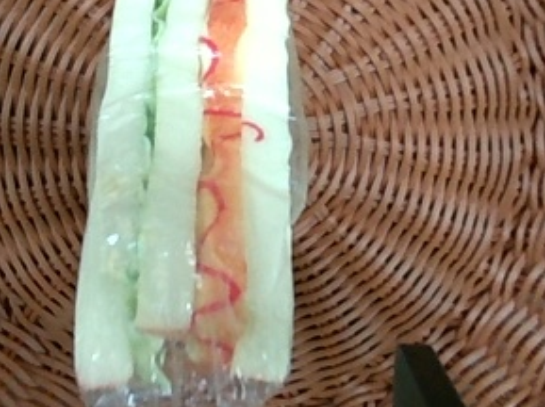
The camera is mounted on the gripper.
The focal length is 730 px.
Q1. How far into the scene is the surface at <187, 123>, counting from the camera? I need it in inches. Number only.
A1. 7

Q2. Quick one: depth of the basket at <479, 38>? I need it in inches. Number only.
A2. 10

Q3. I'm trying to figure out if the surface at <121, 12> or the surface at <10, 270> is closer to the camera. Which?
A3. surface at <121, 12>

